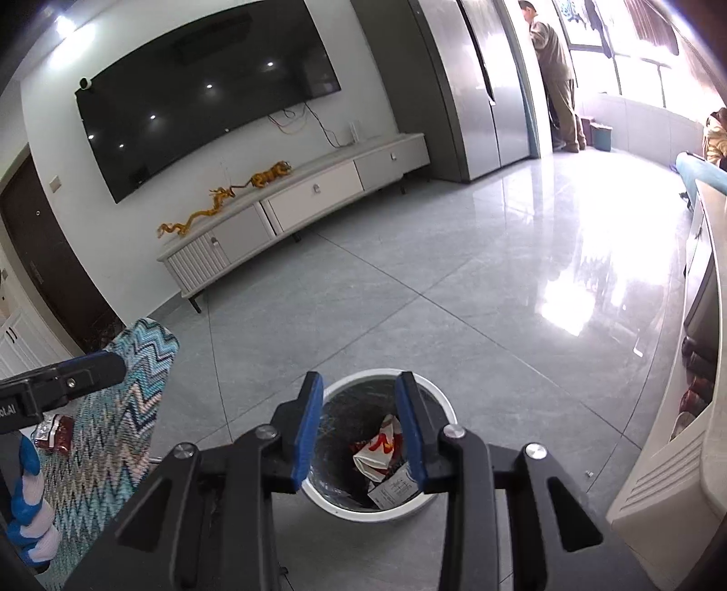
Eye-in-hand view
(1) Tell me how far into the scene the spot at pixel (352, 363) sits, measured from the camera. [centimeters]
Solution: 83.0
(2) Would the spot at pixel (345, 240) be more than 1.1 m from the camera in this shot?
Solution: Yes.
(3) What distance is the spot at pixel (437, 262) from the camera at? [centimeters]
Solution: 107.7
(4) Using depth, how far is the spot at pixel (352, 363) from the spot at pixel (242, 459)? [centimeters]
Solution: 77.8
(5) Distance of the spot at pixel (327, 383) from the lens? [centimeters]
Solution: 79.9
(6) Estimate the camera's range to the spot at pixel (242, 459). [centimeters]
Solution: 6.4
